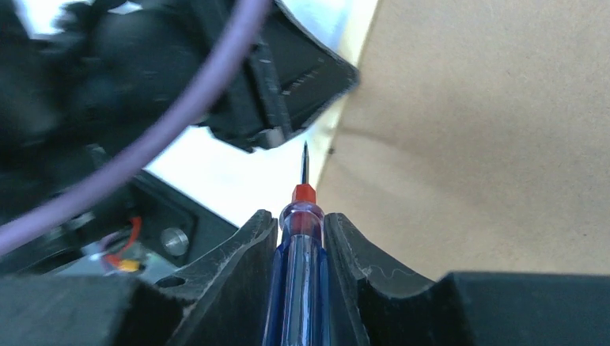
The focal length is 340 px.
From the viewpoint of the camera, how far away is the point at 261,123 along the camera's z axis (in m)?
0.16

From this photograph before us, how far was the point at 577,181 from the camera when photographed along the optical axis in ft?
0.65

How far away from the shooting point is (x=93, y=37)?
13.3 centimetres

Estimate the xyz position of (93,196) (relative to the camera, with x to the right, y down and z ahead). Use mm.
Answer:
(-60, 7, 98)

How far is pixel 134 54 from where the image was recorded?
0.13m

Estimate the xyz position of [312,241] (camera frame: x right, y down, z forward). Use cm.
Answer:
(0.3, 2.5, 12.6)

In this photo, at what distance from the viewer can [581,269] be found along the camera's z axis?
0.687 ft

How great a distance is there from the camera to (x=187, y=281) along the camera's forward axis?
0.07 metres

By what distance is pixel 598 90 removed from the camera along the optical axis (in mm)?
184

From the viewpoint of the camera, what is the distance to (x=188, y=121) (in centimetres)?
9.6

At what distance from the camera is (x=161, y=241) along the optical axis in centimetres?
35.9

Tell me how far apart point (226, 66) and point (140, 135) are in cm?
6.8

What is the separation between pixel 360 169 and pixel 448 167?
6.0 cm

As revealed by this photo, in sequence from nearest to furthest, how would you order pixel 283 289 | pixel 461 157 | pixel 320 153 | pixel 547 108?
pixel 283 289, pixel 547 108, pixel 461 157, pixel 320 153

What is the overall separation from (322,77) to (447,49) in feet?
0.26

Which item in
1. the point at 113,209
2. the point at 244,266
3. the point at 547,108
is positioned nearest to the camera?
the point at 244,266

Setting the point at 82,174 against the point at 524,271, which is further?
the point at 524,271

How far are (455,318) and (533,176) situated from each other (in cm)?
21.4

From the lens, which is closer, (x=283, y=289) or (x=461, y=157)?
(x=283, y=289)

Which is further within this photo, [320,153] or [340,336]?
[320,153]

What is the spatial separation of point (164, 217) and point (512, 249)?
30.5cm

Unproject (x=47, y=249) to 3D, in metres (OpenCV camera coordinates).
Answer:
(-0.203, 0.061, 0.269)

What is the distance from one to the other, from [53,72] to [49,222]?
0.05m
